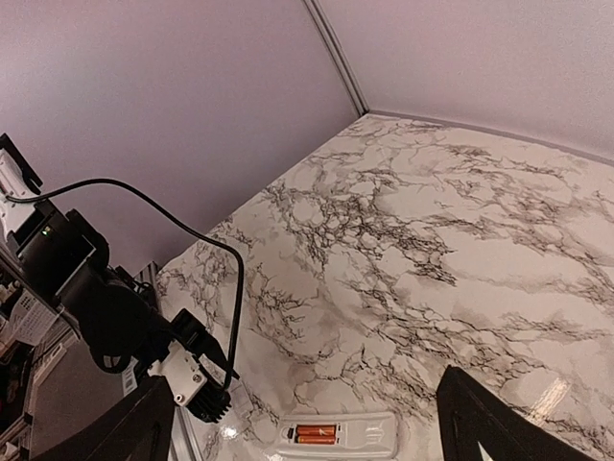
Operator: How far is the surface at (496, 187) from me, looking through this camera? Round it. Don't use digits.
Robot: Forty-four centimetres
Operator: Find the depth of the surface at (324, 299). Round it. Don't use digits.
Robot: Forty-five centimetres
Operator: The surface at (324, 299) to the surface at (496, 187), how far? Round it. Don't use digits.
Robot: Thirty-one centimetres
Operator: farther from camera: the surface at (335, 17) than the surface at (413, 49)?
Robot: Yep
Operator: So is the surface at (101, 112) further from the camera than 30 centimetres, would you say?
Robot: Yep
